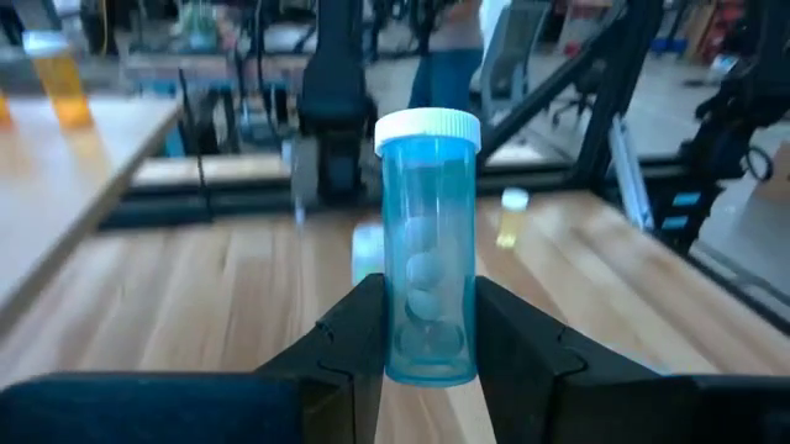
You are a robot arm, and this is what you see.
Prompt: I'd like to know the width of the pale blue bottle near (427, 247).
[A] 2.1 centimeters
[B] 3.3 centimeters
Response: A

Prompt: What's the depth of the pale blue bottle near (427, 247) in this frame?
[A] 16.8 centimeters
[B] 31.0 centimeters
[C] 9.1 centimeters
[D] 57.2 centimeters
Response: C

